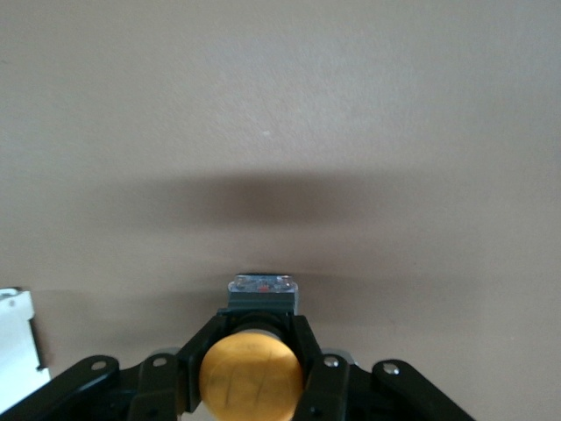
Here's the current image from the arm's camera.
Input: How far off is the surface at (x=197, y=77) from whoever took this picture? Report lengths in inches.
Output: 7.2
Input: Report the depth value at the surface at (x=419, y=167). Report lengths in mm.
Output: 188
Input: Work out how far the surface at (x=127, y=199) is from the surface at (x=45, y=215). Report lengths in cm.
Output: 5.1
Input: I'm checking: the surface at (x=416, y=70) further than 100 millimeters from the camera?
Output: yes
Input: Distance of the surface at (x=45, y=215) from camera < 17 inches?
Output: yes
